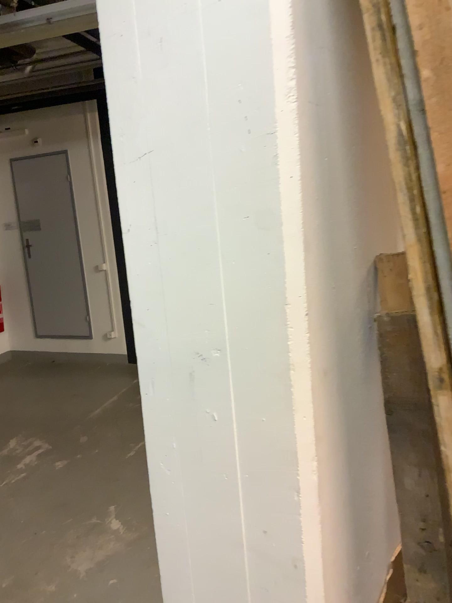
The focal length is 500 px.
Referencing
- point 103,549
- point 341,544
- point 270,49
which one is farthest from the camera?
point 103,549

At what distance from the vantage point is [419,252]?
25.0 inches

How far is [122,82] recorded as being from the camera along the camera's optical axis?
90 centimetres

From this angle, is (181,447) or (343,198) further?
(181,447)

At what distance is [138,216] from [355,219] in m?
0.39

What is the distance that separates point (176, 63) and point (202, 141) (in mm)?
133

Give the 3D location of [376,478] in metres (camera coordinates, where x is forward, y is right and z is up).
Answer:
(1.02, 0.31, -0.37)

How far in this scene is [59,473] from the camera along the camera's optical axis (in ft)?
10.7

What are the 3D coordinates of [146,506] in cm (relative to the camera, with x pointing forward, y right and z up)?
(279, -44, -117)

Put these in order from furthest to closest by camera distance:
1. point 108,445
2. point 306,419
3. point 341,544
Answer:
point 108,445 → point 341,544 → point 306,419

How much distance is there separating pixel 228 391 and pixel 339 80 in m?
0.55

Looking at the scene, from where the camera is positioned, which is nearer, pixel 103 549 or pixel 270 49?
pixel 270 49

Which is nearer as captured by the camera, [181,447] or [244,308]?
[244,308]

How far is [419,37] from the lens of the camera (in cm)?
57

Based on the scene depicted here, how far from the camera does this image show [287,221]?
0.74 meters

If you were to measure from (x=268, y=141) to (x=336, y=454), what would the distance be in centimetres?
53

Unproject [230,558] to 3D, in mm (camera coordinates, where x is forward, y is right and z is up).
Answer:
(929, 11, -487)

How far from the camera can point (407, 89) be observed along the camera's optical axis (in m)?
0.61

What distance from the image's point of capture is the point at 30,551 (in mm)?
2500

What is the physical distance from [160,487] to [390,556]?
0.51 meters

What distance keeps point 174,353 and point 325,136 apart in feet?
1.50

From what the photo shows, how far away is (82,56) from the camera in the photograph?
3.78 m

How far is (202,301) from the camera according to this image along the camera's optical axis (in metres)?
0.86
